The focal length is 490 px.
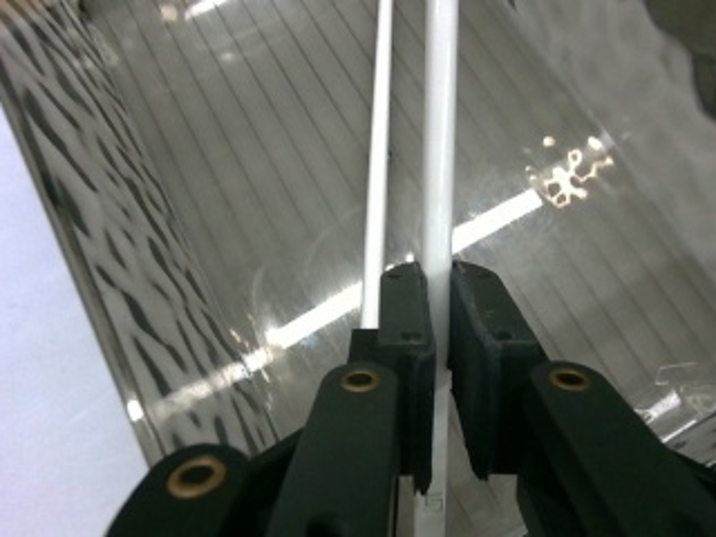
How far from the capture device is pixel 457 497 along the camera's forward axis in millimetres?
140

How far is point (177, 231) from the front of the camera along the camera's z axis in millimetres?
171

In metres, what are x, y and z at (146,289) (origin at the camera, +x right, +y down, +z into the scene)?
(-0.050, 0.005, 0.119)

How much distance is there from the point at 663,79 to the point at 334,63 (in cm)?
11.3

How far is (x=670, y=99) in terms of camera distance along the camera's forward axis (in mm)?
133

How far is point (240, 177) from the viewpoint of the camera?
0.18 m

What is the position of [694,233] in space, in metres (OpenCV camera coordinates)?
(0.110, -0.011, 0.150)

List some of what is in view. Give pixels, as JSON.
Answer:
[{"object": "white chopstick", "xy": [437, 168]}]

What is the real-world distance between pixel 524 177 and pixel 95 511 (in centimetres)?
17.6

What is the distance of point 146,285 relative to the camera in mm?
121

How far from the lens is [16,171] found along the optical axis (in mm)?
190

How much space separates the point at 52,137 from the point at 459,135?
4.81 inches

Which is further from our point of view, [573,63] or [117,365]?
[573,63]

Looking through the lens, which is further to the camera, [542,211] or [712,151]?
[542,211]

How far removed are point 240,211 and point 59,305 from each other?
70mm

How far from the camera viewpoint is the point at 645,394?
145mm

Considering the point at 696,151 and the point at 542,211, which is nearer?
the point at 696,151

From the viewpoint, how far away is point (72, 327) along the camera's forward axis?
0.17 meters
